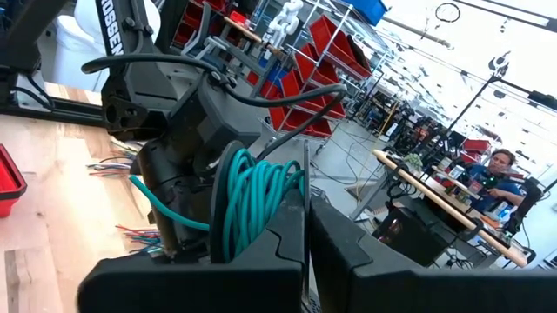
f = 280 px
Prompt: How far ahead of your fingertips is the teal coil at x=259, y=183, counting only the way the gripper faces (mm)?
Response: 8 mm.

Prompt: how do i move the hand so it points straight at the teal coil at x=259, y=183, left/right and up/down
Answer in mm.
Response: Left 19 mm; up 6 mm.

